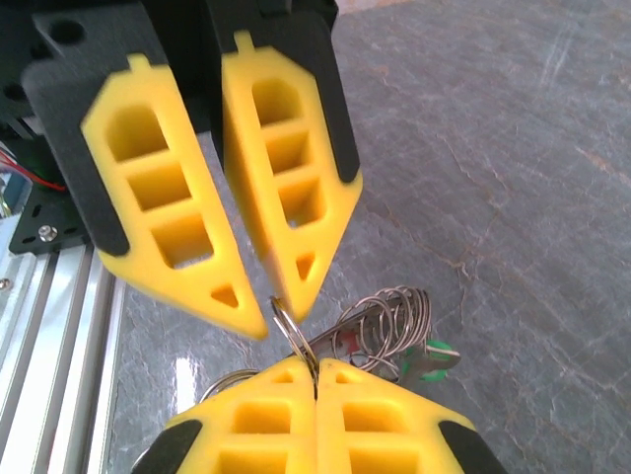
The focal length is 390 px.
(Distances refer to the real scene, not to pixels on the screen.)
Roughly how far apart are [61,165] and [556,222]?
309 millimetres

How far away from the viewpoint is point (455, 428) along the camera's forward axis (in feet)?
0.202

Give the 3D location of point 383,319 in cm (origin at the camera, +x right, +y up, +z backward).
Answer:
(2.3, -3.1, -14.0)

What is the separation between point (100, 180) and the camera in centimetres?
7.5

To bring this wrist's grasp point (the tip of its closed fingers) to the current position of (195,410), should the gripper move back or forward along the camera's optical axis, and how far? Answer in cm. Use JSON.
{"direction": "back", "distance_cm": 2.6}

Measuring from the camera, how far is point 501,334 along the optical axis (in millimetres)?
237

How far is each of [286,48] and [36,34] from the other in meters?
0.053

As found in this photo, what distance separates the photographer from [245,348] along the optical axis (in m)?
0.249

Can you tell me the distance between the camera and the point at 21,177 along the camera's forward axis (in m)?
0.385

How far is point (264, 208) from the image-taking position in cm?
8.7

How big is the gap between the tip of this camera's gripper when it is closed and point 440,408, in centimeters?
3.3

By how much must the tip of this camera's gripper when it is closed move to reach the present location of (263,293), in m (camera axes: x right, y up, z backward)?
(-0.040, -0.007, -0.180)

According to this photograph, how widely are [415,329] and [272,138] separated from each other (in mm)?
88

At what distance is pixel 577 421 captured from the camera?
0.203 meters

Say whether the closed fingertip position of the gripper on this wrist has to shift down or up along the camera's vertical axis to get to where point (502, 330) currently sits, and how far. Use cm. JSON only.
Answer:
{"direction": "down", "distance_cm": 2.5}

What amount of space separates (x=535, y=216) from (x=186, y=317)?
267 millimetres

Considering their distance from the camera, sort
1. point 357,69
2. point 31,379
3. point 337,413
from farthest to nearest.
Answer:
1. point 357,69
2. point 31,379
3. point 337,413

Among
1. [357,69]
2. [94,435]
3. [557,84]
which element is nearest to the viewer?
[94,435]

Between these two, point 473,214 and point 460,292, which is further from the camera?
point 473,214

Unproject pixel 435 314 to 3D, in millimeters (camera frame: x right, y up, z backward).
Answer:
(75, -52, -250)

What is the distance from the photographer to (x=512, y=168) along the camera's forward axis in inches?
12.78

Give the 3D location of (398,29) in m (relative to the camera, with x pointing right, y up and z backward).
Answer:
(0.104, 0.269, -0.504)

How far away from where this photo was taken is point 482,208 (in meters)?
0.300

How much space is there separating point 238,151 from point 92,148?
30 mm

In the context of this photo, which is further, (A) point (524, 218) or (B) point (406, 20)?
(B) point (406, 20)
